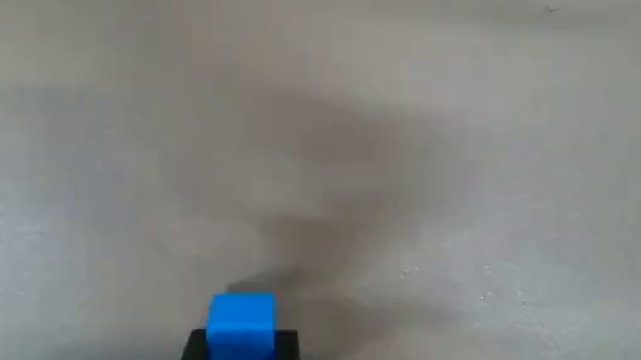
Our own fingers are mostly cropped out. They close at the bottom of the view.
Q1. Determine the lateral and vertical displacement of the end effector required to align it with the blue cube at <241, 332> in the gripper frame.
A1. 0.0 in to the left, then 0.6 in up.

